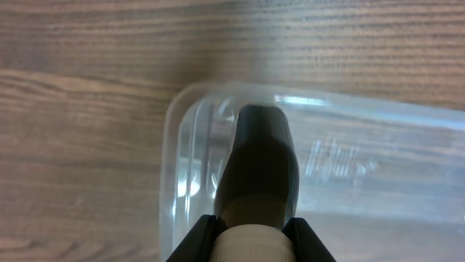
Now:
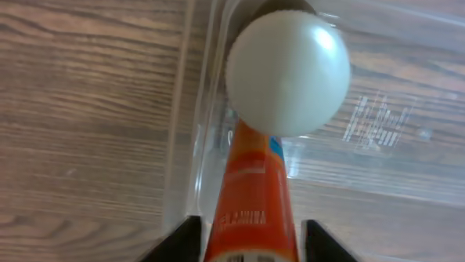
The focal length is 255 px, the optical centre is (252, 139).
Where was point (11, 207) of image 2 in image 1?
[27, 233]
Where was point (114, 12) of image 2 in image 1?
[115, 74]
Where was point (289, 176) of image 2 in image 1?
hidden
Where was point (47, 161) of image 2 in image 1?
[59, 192]
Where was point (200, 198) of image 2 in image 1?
[189, 220]
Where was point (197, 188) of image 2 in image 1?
[186, 211]
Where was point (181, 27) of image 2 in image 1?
[168, 84]
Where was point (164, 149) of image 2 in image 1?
[158, 180]
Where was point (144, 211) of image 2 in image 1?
[142, 232]
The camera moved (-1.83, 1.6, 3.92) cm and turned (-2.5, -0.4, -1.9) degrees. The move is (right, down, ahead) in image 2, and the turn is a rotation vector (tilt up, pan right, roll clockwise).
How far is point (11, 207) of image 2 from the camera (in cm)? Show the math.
Match in image 1: (27, 233)
Lens distortion: small
With the camera's turn undone = (27, 233) rotated by (2.5, 0.4, 1.9) degrees = (31, 213)
Parallax in x = 31 - 11 = 20 px
Pixels from centre = 31 - 252 = -221 px
Depth = (focal length × move right - pixels from centre × move ahead) / parallax = (255 × (-1.83) - (-221) × 3.92) / 20 = (-466.65 - (-866.32)) / 20 = 399.67 / 20 = 20.0 cm
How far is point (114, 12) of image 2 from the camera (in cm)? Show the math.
Match in image 1: (115, 74)
Lens distortion: small
With the camera's turn undone = (115, 74) rotated by (2.5, 0.4, 1.9) degrees = (118, 58)
Parallax in y = 58 - 12 = 46 px
Pixels from centre = 58 - 139 = -81 px
Depth = (focal length × move down - pixels from centre × move ahead) / parallax = (255 × 1.6 - (-81) × 3.92) / 46 = (408 - (-317.52)) / 46 = 725.52 / 46 = 15.8 cm
